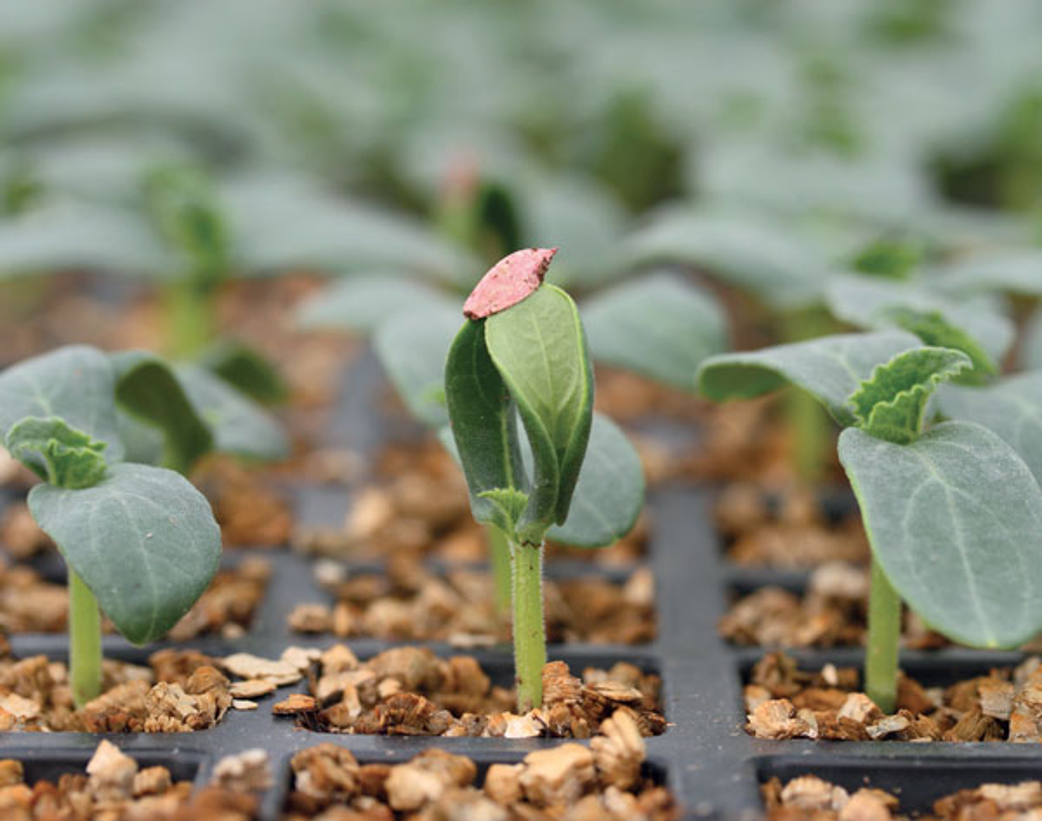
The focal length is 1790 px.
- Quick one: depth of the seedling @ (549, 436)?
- 7.1in
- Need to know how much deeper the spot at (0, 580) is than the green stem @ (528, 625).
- 1.9in
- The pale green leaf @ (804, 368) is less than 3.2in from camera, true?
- no
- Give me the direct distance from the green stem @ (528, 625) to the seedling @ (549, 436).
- 1.1in
